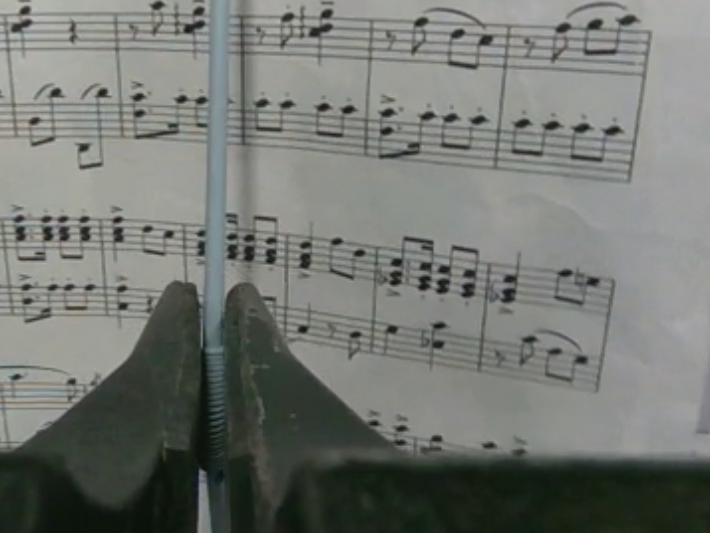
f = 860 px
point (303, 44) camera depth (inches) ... 6.4
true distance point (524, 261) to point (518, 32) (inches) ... 1.7
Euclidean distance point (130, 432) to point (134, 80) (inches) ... 4.1
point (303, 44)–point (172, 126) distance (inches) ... 1.3
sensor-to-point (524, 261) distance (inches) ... 6.8
